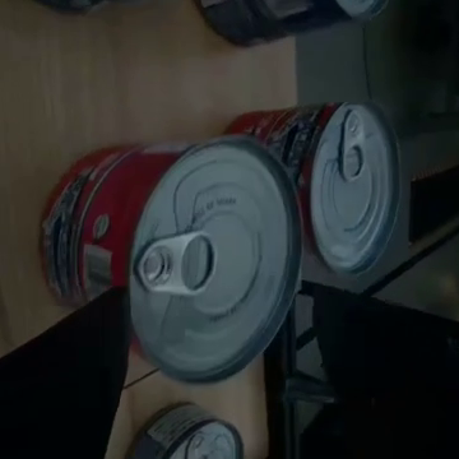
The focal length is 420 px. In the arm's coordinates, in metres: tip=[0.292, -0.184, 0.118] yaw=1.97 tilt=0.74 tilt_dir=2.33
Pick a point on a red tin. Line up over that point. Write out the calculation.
Red tin: at (212, 260)
Where the gripper would land: (168, 285)
Error right in the picture: about 0.020 m
Error up in the picture: about 0.004 m
Picture right, in the arm's axes = (cos(yaw), sin(yaw)) = (cos(1.97), sin(1.97)) = (-0.389, 0.921)
Picture up, in the arm's axes = (-sin(yaw), cos(yaw)) = (-0.921, -0.389)
Move = error right * picture right + error up * picture up = 0.020 * (-0.389, 0.921) + 0.004 * (-0.921, -0.389) = (-0.011, 0.017) m
Goal = tip + move = (0.292, -0.184) + (-0.011, 0.017) = (0.281, -0.167) m
Length of the move = sqrt((-0.011)^2 + 0.017^2) = 0.02025 m
Already lined up (within 0.02 m)? 0.02025 >= 0.02, so no
